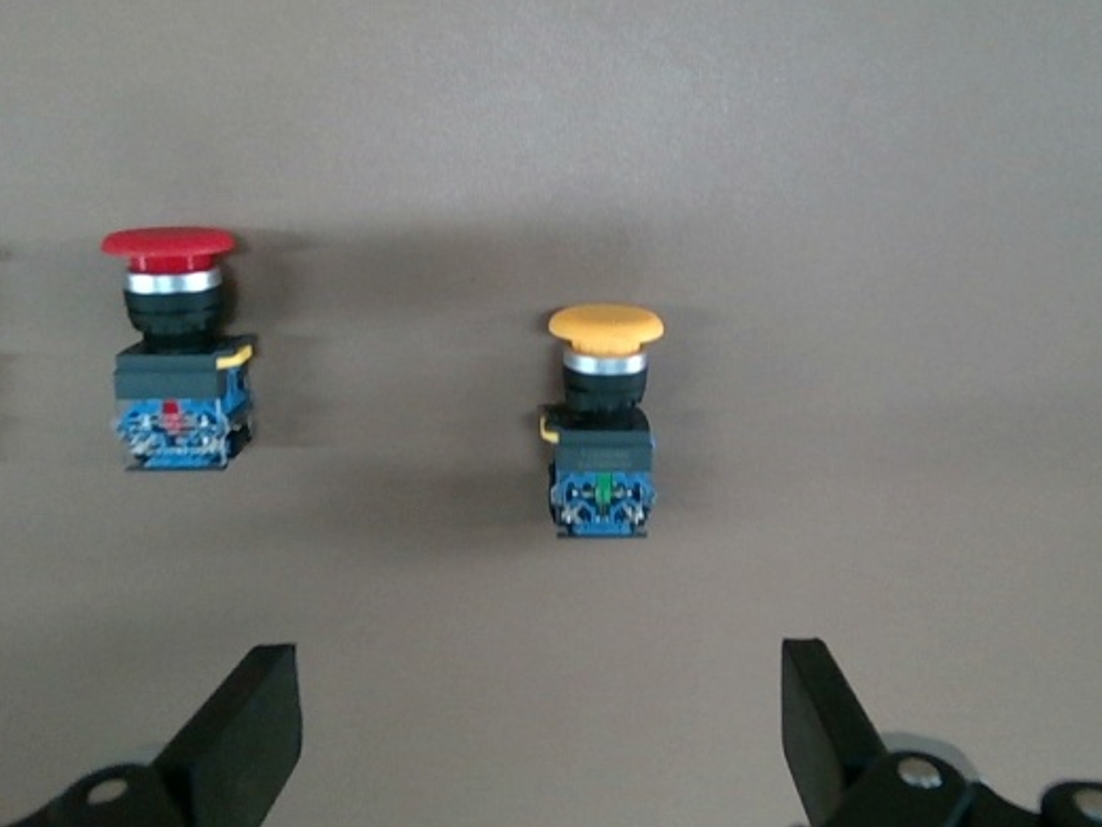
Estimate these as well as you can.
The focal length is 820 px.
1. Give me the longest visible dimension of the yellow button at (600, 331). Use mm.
39
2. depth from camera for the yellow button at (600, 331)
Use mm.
277
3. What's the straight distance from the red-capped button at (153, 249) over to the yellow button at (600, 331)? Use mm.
145
